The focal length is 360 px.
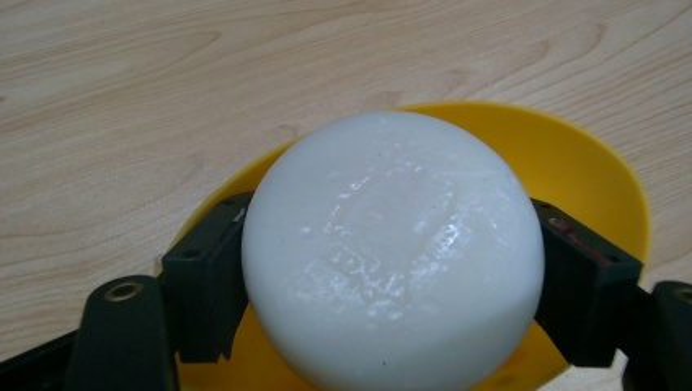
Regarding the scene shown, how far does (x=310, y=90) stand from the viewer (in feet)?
0.537

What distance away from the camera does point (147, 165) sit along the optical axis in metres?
0.149

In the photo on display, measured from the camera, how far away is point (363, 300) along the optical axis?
0.207ft

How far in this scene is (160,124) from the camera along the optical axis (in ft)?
0.508

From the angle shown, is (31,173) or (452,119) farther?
(31,173)

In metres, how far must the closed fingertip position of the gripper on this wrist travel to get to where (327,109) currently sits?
0.069

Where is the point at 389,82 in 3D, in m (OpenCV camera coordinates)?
(0.020, -0.054, 0.167)

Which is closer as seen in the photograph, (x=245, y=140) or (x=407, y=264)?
(x=407, y=264)

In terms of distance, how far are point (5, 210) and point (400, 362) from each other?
0.548ft

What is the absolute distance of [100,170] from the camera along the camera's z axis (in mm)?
147

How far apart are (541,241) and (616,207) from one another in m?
0.041

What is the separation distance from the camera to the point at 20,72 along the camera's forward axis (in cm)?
16.0

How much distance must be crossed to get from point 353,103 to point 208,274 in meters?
0.116

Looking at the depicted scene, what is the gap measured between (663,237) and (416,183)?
0.473ft

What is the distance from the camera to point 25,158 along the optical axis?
0.484 feet

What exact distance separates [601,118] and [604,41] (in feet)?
0.152

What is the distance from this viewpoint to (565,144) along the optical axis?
101mm

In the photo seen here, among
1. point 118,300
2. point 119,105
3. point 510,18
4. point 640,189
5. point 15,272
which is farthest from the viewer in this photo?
point 510,18

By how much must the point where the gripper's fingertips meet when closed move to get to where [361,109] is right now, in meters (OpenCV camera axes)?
(-0.003, -0.047, 0.048)

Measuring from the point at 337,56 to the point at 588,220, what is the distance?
0.126 meters

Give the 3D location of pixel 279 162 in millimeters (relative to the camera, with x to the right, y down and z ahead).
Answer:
(-15, -8, 80)

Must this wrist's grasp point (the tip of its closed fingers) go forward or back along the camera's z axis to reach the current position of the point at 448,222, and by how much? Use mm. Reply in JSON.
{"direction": "back", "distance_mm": 45}

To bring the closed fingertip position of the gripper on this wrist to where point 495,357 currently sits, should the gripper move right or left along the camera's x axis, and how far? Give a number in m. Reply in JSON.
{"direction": "right", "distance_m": 0.018}

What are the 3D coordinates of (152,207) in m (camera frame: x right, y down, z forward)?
(-0.079, 0.005, 0.143)

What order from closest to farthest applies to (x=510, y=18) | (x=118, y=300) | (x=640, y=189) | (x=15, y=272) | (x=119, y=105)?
(x=118, y=300)
(x=640, y=189)
(x=15, y=272)
(x=119, y=105)
(x=510, y=18)

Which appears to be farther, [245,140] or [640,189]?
[245,140]

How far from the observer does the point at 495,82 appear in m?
0.169
